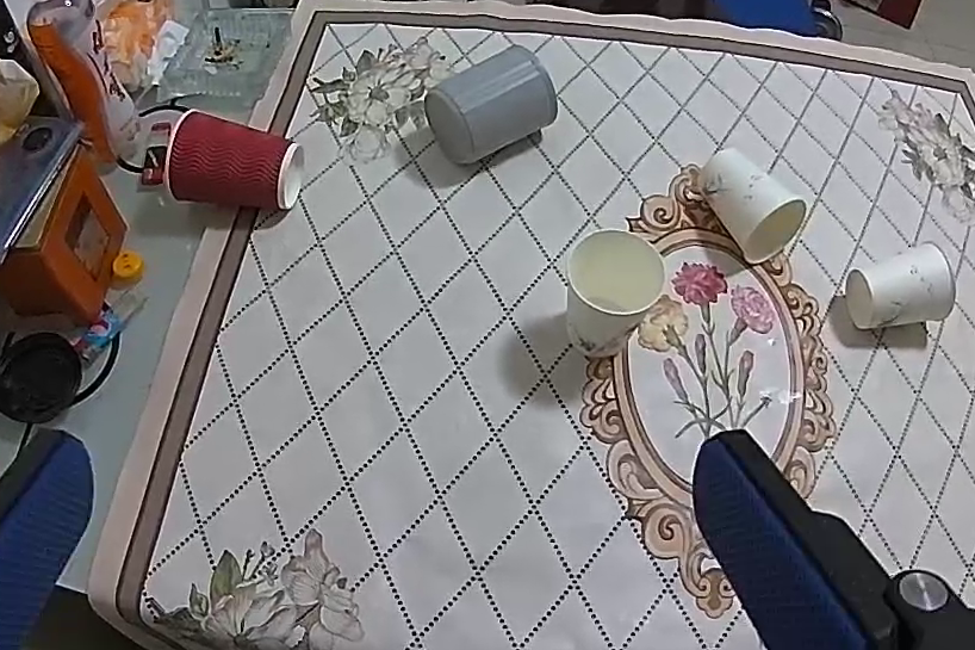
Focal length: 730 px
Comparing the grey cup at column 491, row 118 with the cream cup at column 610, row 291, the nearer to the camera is the cream cup.
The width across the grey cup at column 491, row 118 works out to 0.08 m.
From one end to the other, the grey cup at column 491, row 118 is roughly 0.12 m.
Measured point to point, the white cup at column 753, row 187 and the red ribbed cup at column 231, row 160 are 0.46 m apart.
